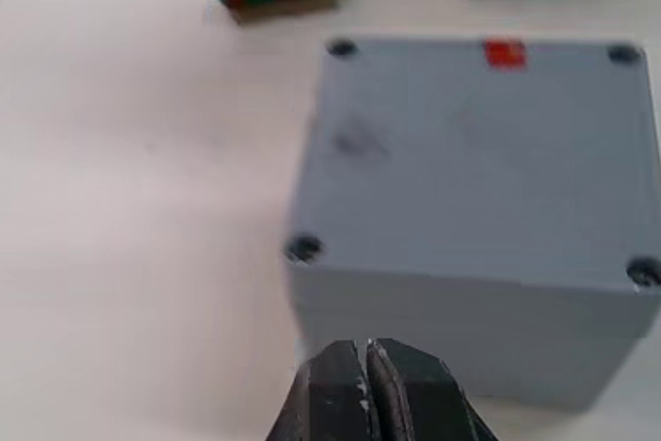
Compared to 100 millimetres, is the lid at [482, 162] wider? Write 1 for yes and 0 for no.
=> 0
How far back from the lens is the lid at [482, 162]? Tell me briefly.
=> I'd say 140 millimetres.
